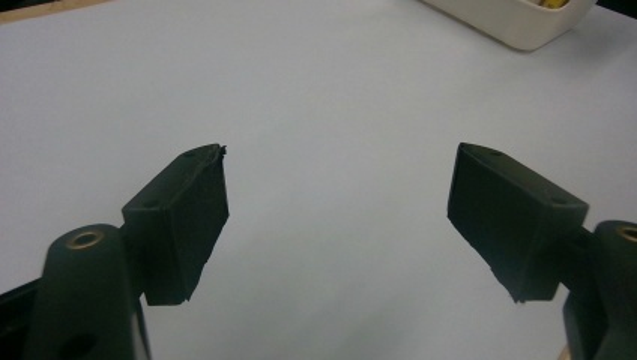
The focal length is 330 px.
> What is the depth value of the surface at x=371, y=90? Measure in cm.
30.0 centimetres.
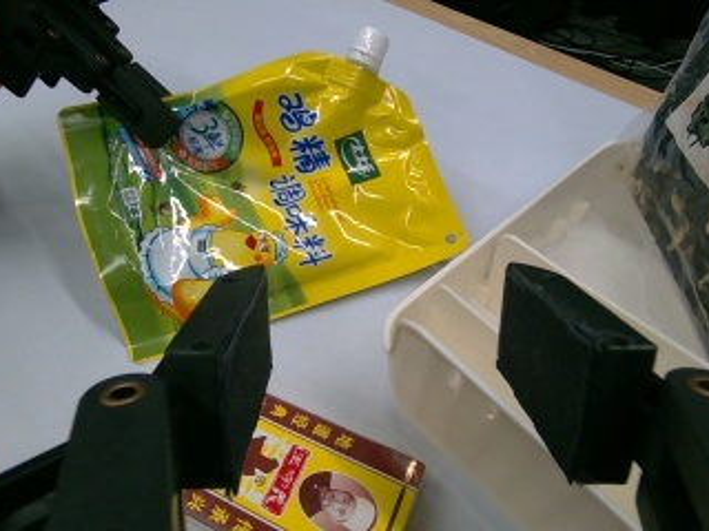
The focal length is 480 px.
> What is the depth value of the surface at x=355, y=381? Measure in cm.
25.2 centimetres.
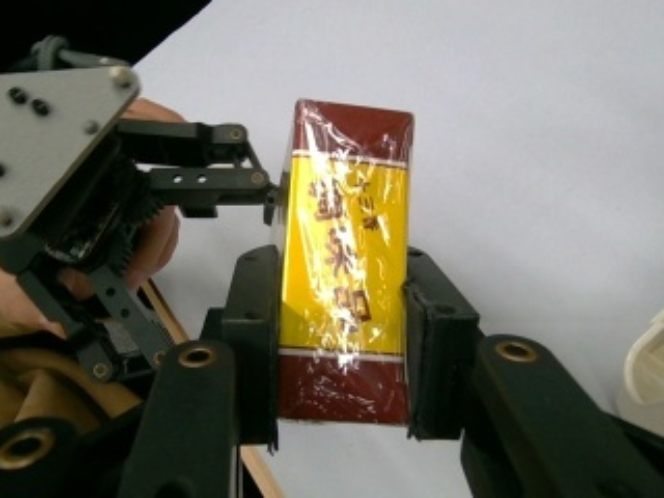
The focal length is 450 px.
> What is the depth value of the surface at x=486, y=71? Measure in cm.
35.6 centimetres.
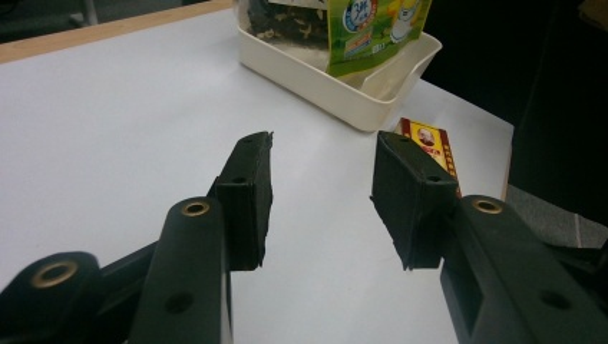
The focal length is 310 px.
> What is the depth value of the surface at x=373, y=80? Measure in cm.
36.1 centimetres.
